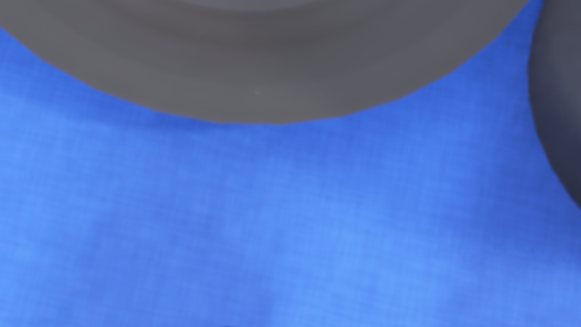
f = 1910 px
point <471, 39> depth value - 720 millimeters
camera-to-point <573, 150> distance - 699 millimeters
point <237, 21> to point <415, 184> dist - 92 millimeters
point <415, 184> depth (from camera) - 715 millimeters
distance camera to point <159, 89> - 696 millimeters
